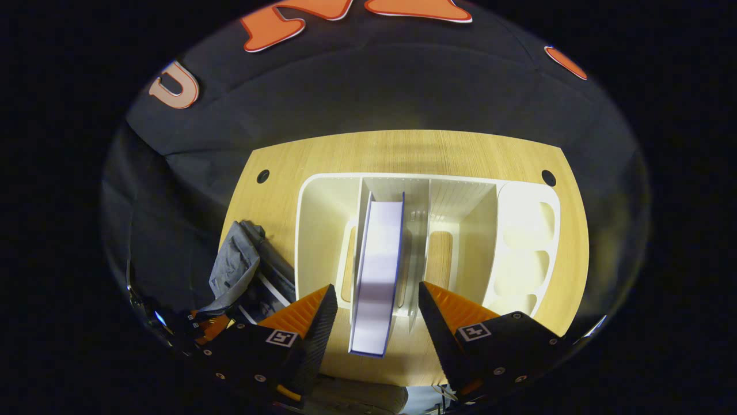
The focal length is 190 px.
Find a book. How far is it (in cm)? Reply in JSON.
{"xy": [377, 271], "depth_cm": 13.2}
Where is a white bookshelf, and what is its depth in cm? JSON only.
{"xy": [322, 230], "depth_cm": 30.8}
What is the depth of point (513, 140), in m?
0.378
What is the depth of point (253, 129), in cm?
41.2
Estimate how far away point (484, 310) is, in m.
0.082
